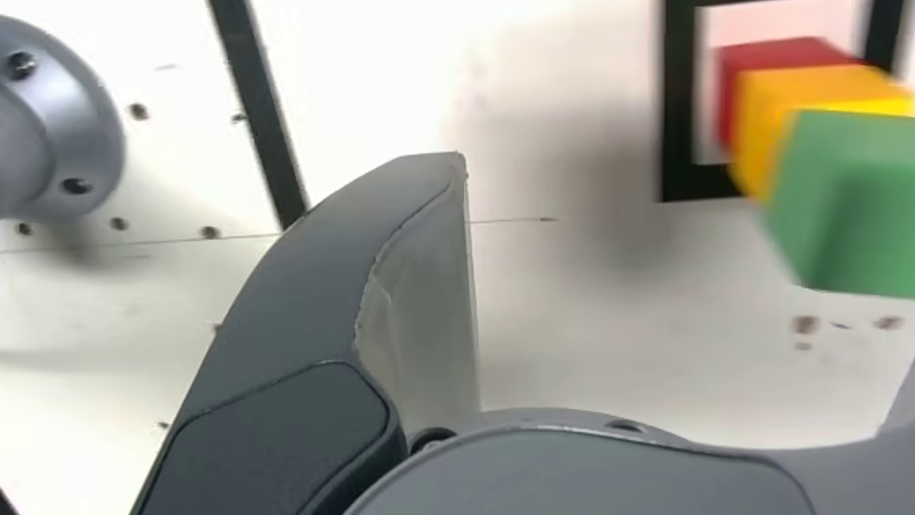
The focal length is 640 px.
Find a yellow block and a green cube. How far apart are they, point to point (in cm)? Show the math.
Yellow block: at (772, 95), depth ≈ 20.6 cm
Green cube: at (876, 201), depth ≈ 15.9 cm
Offset across the image ≈ 3.6 cm
Depth offset = 20.6 - 15.9 = 4.7 cm
Distance = sqrt(offset across the image^2 + depth offset^2) = sqrt(3.6^2 + 4.7^2) = 5.9 cm
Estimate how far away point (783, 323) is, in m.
0.325
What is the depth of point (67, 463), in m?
0.445
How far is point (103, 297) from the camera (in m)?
0.365
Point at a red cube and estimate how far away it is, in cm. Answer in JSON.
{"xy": [793, 52], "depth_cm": 24.2}
